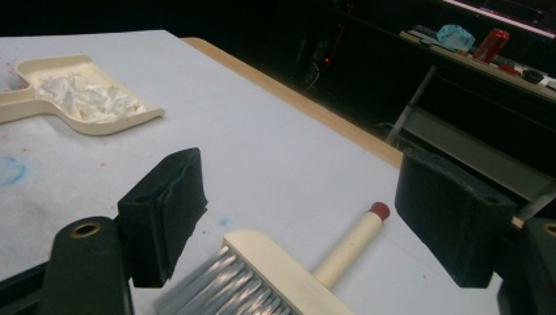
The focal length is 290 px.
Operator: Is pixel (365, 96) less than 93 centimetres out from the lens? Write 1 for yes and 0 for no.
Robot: 0
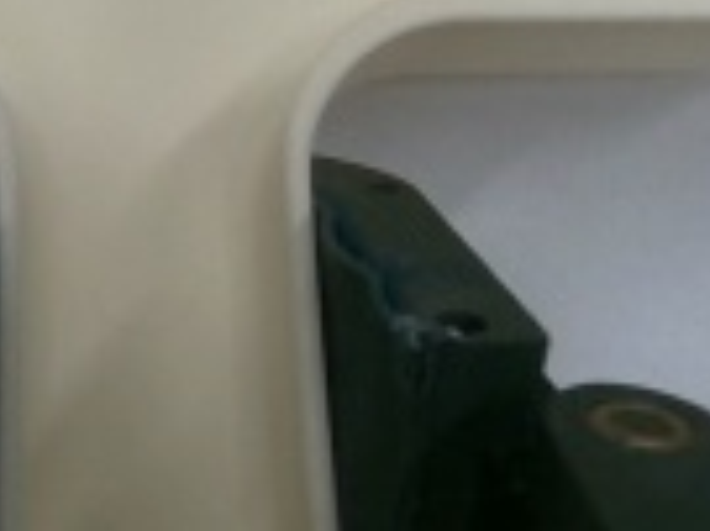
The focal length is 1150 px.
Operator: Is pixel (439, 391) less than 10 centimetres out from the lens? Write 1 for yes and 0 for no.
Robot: 1
